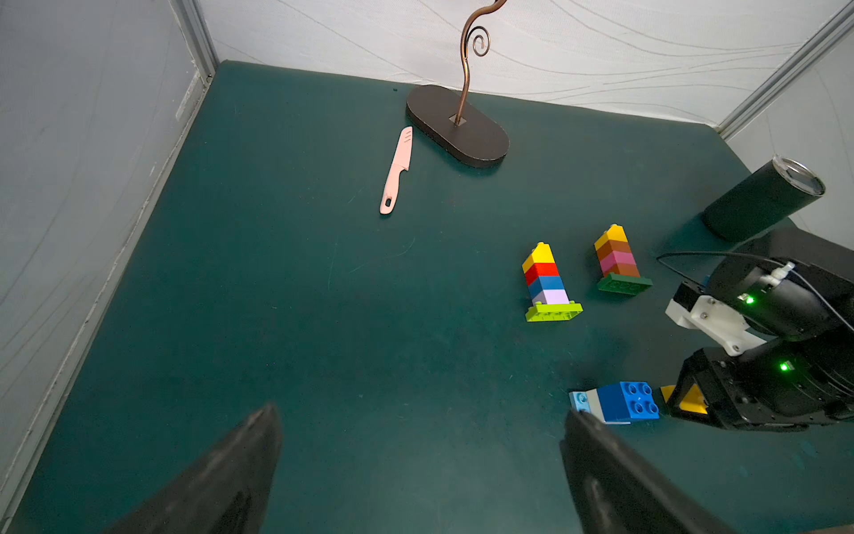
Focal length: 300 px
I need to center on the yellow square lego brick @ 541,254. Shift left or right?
right
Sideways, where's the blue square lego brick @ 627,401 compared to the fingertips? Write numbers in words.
right eight inches
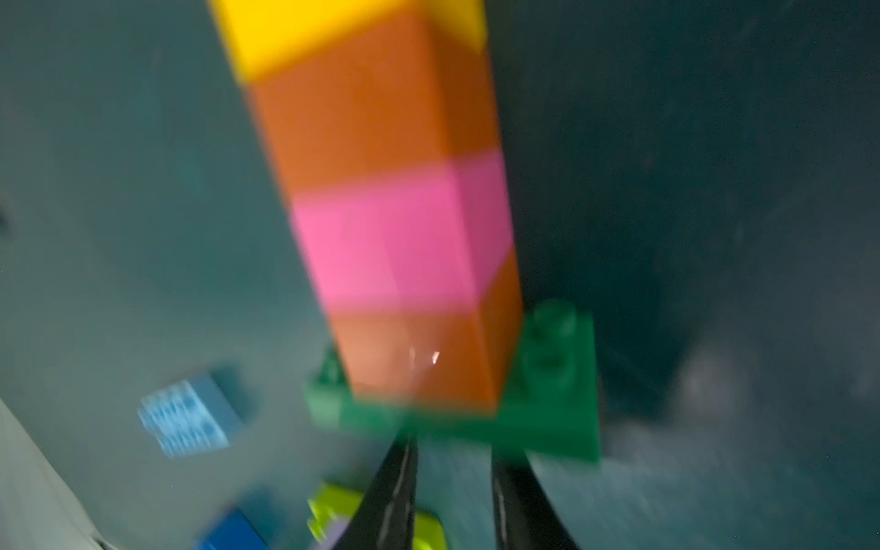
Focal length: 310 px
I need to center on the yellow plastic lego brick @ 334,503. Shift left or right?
left
